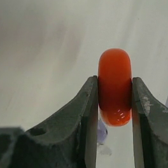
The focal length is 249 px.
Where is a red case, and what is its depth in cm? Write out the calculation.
Location: (115, 73)
Edges: (114, 48), (114, 126)
Size in pixels = 126 - 48 = 78 px
True size: about 4.6 cm
Distance from the camera = focal length * true size / size in pixels = 249 * 4.6 / 78 = 14.7 cm
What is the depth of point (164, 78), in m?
0.615
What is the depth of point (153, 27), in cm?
41.2
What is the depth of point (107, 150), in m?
0.333
